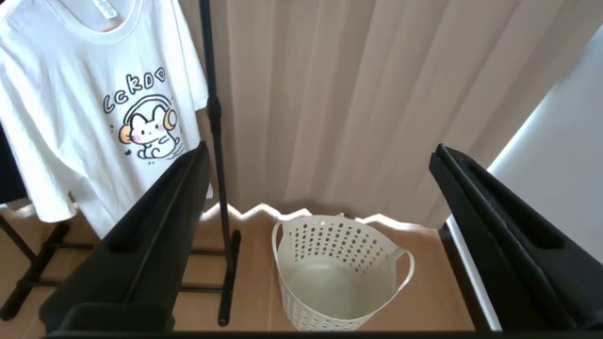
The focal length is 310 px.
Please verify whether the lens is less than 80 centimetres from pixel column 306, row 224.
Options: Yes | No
No
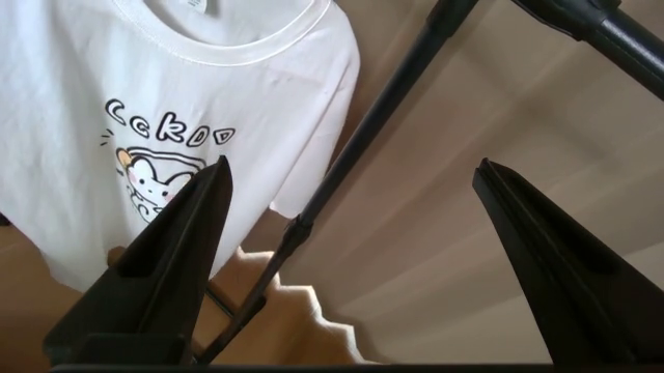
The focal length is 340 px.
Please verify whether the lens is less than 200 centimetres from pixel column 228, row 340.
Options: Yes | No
Yes
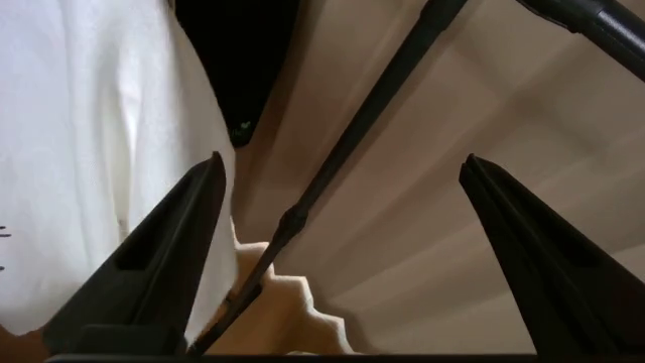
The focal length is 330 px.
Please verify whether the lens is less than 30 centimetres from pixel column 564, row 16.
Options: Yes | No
Yes
